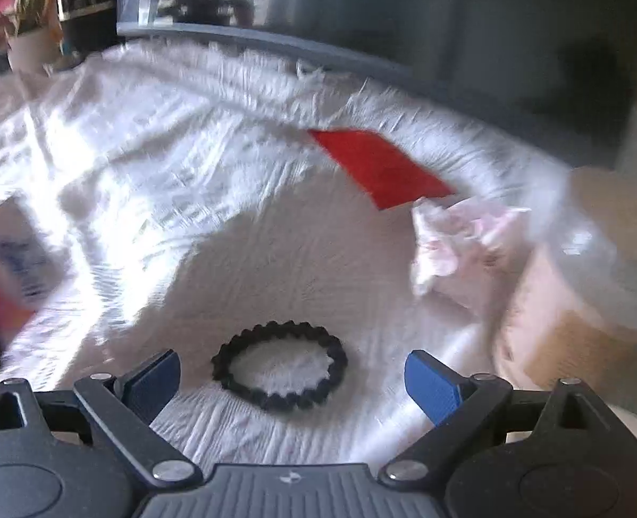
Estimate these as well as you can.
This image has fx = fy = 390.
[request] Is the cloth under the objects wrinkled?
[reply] Yes, it is wrinkled.
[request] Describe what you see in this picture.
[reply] A dark gripper with blue pads is over a wrinkled whitish cloth holding a black beaded bracelet, a flat red piece, a crumpled pinkish wad and a blurry container at the right.
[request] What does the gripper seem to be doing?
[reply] It seems to be reaching with open jaws toward the black beaded bracelet, perhaps to pick it up.
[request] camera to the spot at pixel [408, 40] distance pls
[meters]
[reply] 0.233 m.
